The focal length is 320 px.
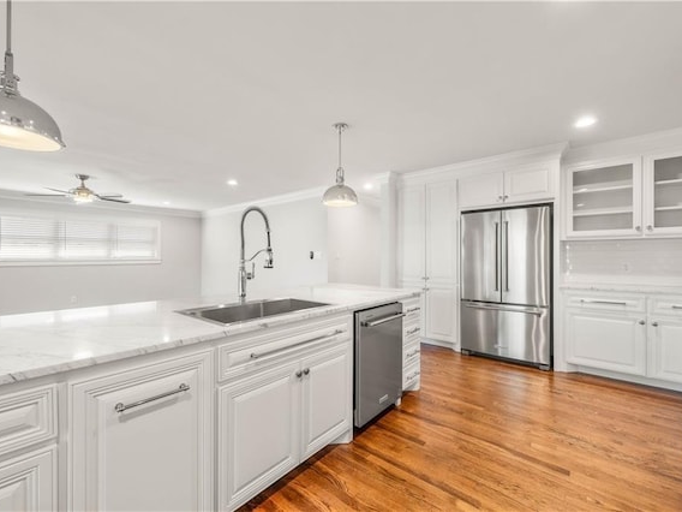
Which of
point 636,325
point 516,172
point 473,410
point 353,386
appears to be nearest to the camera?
point 353,386

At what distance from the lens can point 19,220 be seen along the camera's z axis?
5513 mm

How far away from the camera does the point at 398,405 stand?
258cm

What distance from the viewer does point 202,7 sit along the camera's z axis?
1.45 m

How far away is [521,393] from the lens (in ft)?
9.34

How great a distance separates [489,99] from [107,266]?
7441 mm

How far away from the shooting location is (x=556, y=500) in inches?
63.6

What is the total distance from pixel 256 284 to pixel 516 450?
228 inches

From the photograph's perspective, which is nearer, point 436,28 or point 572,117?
point 436,28

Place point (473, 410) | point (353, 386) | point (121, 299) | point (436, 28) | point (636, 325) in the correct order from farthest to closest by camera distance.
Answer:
point (121, 299) > point (636, 325) > point (473, 410) > point (353, 386) > point (436, 28)

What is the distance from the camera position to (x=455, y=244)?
4071mm

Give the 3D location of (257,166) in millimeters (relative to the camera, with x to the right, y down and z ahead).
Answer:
(-1089, -1156, 4069)

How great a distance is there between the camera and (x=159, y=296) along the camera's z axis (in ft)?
24.2

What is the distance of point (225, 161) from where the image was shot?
3.84 meters

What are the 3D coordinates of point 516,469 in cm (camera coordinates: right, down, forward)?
(99, 120, 184)

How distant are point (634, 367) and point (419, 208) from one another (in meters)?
2.68

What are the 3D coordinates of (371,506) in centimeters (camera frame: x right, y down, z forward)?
(14, 121, 154)

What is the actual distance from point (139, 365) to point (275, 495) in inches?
40.6

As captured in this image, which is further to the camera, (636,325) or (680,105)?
(636,325)

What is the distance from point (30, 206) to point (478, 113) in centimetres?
744

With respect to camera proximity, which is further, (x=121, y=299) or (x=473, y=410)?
(x=121, y=299)

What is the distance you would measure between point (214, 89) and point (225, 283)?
6021mm

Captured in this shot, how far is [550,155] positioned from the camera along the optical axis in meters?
3.42
